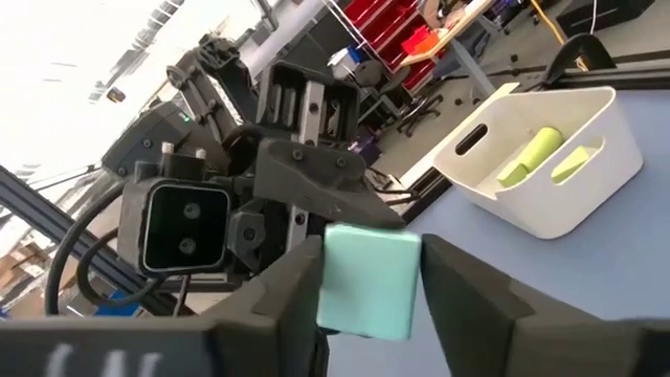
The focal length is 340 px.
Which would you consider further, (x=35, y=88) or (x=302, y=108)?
(x=35, y=88)

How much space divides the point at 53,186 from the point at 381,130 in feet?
12.152

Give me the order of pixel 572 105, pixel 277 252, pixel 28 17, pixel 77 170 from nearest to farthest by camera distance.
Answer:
pixel 277 252, pixel 572 105, pixel 28 17, pixel 77 170

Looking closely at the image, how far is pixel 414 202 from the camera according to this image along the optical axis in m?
0.563

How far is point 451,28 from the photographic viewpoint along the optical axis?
2094 mm

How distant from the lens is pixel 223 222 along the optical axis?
0.190 m

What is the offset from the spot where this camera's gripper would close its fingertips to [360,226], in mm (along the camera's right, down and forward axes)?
(-2, -6, 10)

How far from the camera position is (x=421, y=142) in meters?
3.170

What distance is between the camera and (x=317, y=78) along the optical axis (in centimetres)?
18.8

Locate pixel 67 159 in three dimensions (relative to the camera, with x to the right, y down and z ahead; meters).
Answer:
(-2.960, -0.333, 3.679)

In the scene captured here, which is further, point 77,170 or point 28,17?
point 77,170

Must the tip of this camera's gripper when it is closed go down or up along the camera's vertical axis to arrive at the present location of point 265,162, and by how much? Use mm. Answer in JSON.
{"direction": "up", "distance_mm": 31}

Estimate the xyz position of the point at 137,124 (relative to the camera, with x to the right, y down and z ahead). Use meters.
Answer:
(-0.128, -0.042, 0.215)

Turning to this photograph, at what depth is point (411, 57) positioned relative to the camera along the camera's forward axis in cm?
241.8

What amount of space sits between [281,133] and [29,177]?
4686 mm

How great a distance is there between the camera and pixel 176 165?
178 mm

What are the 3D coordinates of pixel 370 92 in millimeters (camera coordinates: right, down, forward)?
(370, -1068, 3708)

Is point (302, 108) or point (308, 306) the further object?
point (302, 108)

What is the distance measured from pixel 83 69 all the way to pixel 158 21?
916 millimetres

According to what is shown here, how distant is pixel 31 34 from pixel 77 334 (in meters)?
4.227

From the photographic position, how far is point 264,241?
0.183 meters

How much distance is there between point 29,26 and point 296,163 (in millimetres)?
4096

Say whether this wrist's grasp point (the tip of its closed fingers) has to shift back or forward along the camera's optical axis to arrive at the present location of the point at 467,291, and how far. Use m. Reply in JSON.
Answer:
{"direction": "back", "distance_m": 0.036}

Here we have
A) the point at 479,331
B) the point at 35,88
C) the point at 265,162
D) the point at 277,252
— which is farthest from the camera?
the point at 35,88

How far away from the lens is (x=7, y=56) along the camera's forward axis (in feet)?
9.672

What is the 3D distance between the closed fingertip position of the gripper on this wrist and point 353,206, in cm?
1.9

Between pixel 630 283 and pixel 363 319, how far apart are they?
10.33 inches
